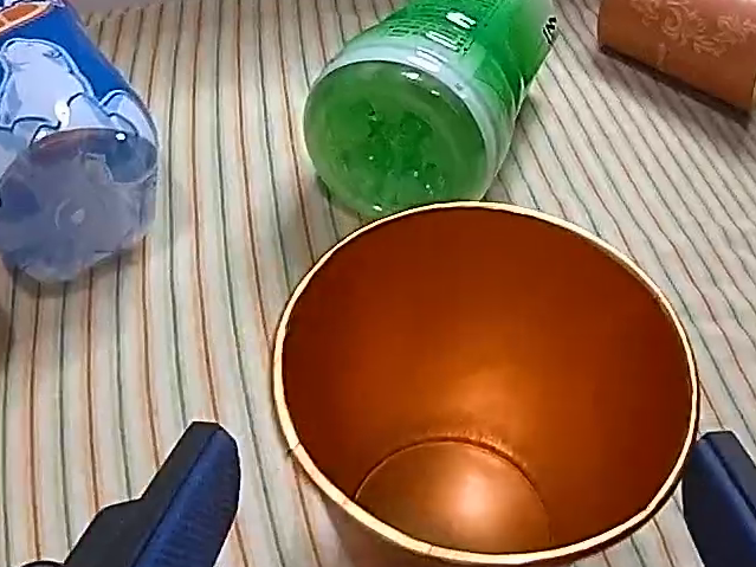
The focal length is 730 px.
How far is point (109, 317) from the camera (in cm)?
21.1
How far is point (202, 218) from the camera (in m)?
0.244
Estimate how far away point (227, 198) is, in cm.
25.2
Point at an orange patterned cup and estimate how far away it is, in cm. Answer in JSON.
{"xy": [697, 21], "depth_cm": 31.3}
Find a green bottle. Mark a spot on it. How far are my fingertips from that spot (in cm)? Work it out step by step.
Where the fingertips would meet: pixel (450, 442), depth: about 13.1 cm
Green bottle: pixel (414, 107), depth: about 21.8 cm
Ahead = object depth - fingertip depth = 21.8 - 13.1 = 8.7 cm
Right of the fingertips: about -1.1 cm
Down from the fingertips: about -7.9 cm
Distance = sqrt(ahead^2 + right^2 + down^2) = sqrt(8.7^2 + (-1.1)^2 + (-7.9)^2) = 11.8 cm
